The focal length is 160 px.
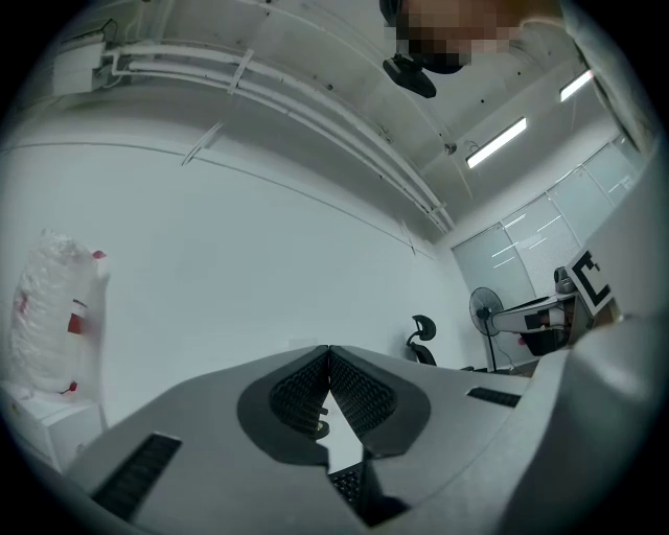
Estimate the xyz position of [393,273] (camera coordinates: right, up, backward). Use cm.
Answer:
(57.5, -6.3, -148.5)

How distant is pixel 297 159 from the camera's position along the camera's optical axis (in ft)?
4.708

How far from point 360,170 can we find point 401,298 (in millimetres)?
2098

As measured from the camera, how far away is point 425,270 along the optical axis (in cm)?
214.3

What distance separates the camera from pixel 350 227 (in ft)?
4.536

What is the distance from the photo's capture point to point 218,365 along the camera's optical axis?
0.448 meters

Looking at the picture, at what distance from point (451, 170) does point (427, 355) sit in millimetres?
3563

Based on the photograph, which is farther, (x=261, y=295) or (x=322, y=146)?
(x=322, y=146)

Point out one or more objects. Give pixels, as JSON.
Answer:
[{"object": "keyboard", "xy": [346, 483]}]

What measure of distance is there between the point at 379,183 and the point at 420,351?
9.109 feet

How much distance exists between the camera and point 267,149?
1218 millimetres

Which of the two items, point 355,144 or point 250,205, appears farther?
point 355,144

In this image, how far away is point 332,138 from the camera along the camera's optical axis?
1276 millimetres

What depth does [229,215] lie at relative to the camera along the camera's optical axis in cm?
73.1

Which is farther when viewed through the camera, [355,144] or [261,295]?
[355,144]

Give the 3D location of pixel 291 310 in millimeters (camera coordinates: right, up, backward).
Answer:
(-209, -212, -728)

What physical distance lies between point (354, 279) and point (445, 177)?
337.0cm

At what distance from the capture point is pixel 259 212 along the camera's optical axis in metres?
0.861
